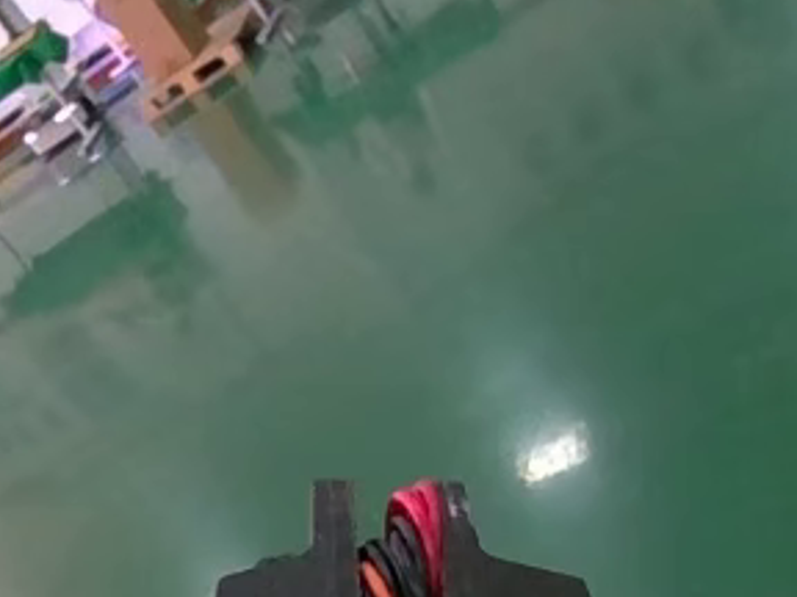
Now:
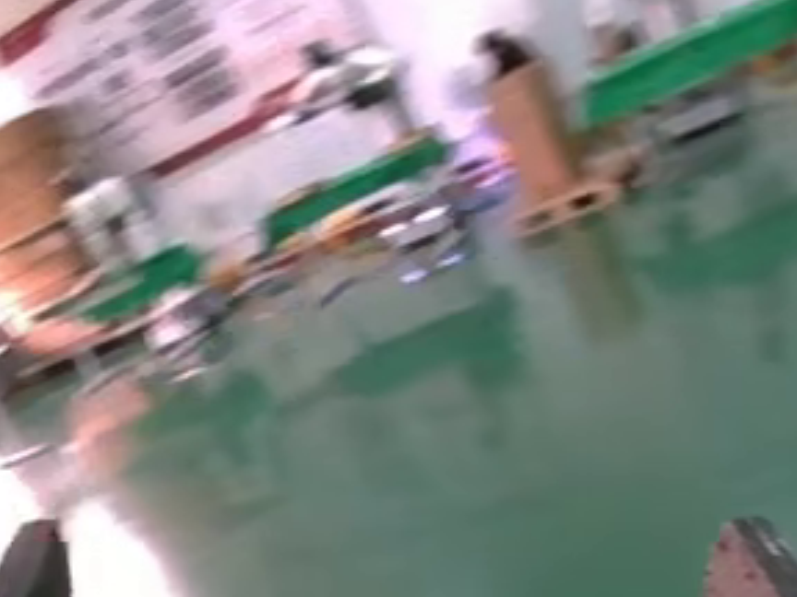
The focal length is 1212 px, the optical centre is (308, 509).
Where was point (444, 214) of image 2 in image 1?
[77, 110]
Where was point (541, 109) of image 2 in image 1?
out of view
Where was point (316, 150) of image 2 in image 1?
out of view
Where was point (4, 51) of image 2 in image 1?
out of view
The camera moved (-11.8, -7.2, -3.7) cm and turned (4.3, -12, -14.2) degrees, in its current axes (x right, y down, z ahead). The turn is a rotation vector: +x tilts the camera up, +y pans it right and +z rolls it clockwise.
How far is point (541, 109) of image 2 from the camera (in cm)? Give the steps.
In image 1: out of view, so can't triangulate
Estimated depth ≈ 627.2 cm
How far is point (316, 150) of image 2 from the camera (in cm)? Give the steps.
In image 1: out of view, so can't triangulate
Estimated depth ≈ 764.0 cm
